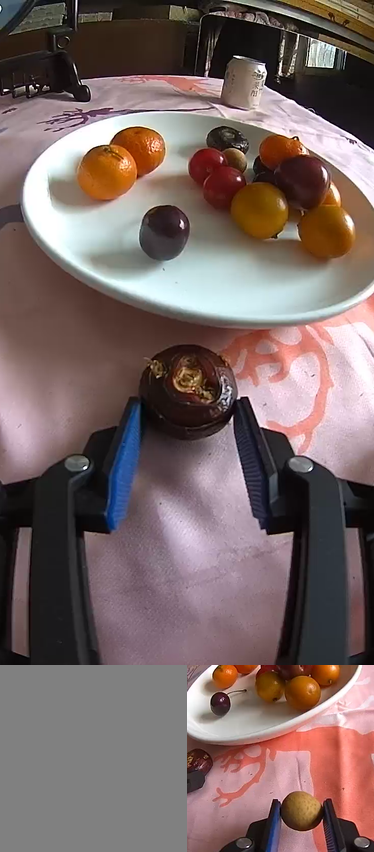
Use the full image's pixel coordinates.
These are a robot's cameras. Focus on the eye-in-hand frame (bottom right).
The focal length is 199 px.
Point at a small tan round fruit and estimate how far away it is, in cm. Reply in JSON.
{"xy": [301, 810], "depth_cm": 10.9}
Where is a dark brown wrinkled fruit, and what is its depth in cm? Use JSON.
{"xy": [196, 761], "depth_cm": 18.2}
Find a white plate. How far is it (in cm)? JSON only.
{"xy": [248, 724], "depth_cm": 21.7}
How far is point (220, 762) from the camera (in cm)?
20.2
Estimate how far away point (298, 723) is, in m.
0.167
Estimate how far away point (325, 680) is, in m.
0.213
